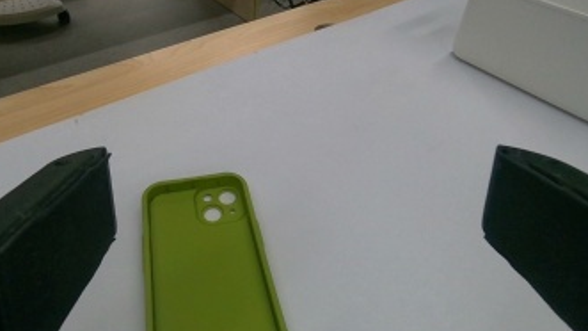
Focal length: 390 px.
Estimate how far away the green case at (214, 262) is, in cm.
24.2
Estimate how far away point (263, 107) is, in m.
0.371
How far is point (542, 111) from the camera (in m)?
0.390
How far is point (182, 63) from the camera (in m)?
0.457
